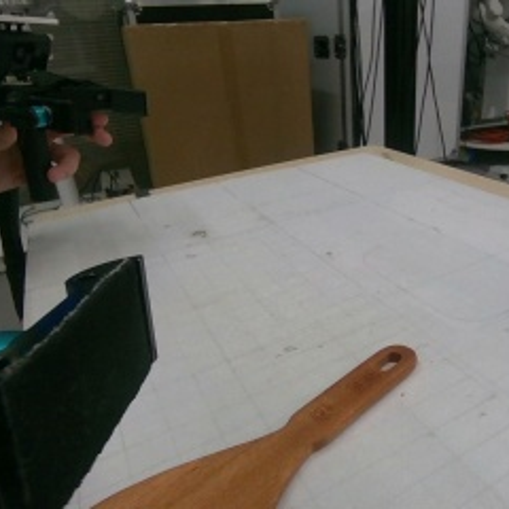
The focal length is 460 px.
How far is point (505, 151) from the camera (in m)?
2.934
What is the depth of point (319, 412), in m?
0.246
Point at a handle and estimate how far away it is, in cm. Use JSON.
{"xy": [338, 408], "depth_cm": 24.9}
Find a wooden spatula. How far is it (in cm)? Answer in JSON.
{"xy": [240, 478], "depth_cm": 21.6}
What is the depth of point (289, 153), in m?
2.145
